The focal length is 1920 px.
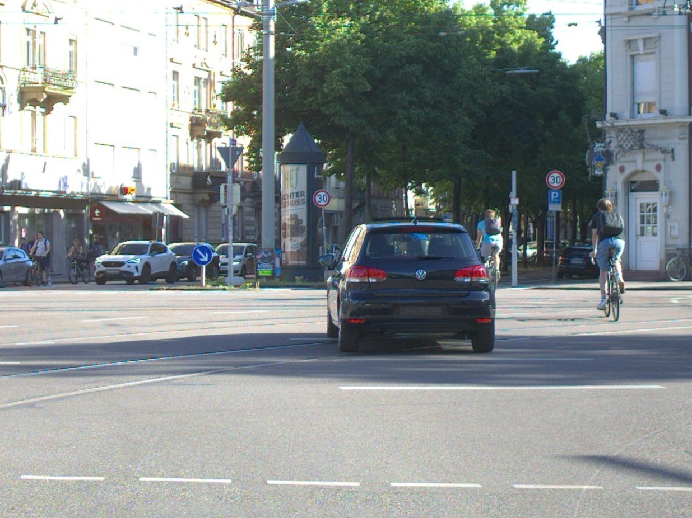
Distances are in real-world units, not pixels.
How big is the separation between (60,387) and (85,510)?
6957 millimetres

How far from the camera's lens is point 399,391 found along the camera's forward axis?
661 inches

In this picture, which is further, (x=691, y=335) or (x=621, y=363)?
(x=691, y=335)

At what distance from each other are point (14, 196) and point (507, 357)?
193 feet

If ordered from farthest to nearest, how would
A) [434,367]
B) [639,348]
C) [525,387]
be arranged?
[639,348] → [434,367] → [525,387]

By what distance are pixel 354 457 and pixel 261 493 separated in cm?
191

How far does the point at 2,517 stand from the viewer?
31.0ft

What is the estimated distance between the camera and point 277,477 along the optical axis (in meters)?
11.2

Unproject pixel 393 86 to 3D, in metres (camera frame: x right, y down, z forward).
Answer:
(1.72, -6.28, 70.50)

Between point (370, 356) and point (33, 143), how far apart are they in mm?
60436

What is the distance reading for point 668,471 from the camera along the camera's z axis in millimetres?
11847

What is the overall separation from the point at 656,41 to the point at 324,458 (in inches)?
1911

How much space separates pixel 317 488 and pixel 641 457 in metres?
2.63

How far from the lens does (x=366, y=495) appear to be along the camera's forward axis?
1067 cm

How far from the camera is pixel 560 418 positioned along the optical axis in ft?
48.5

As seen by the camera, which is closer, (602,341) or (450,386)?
(450,386)

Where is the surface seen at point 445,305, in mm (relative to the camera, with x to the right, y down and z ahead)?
(1048, 492, 20344)

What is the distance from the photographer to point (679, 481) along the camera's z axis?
11.4m

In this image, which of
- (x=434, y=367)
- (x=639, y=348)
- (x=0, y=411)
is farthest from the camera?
(x=639, y=348)

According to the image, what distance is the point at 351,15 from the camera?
235 ft

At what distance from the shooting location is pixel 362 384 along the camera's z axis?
56.9 ft

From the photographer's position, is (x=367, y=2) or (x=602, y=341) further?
(x=367, y=2)

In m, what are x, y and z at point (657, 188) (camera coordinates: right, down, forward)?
(9.57, -2.17, 59.47)
